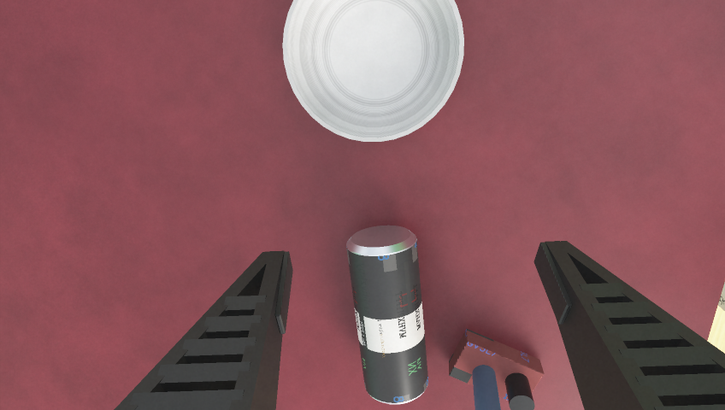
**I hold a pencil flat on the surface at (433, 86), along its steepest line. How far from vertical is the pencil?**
48 deg.

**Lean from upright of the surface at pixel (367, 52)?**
90 deg.

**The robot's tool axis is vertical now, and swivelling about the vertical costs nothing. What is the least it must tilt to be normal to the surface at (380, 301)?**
1 deg.

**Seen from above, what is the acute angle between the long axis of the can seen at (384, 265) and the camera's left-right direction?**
83 deg.

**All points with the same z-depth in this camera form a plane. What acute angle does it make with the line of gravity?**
70 deg.

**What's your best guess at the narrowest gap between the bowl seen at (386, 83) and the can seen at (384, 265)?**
2.8 inches.

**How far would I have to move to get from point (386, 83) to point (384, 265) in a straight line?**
5.1 inches.

